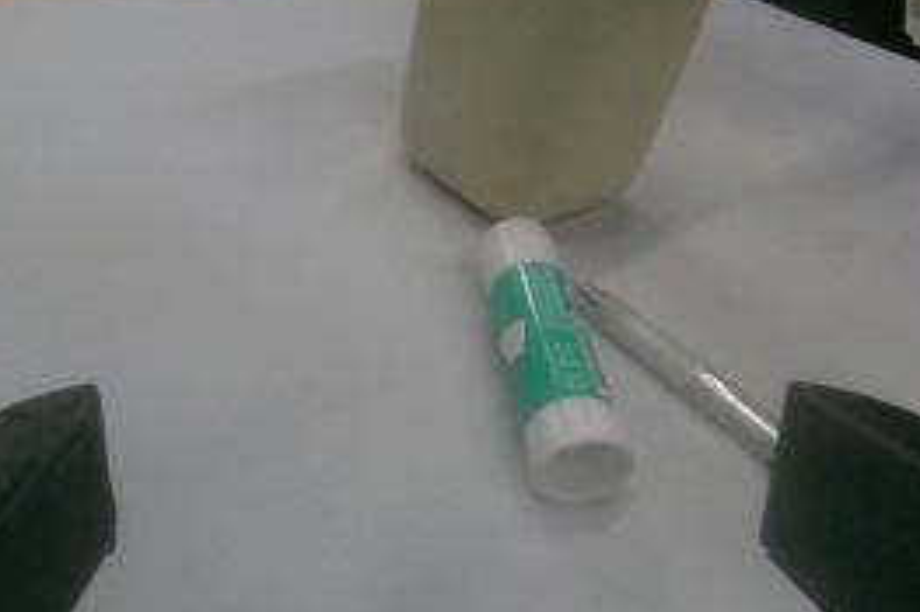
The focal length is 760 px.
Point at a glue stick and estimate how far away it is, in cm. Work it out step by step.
Position in the image: (578, 452)
Edges: (508, 376), (591, 346)
Apparent size = √((591 - 508)² + (376 - 346)²) = 88 px
Actual size ≈ 2.3 cm
Depth = focal length · actual size / apparent size = 760 · 2.3 / 88 = 19.9 cm
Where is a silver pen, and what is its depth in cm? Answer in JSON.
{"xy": [669, 361], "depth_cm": 23.2}
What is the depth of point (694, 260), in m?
0.29
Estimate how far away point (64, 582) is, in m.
0.08
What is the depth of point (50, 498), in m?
0.08
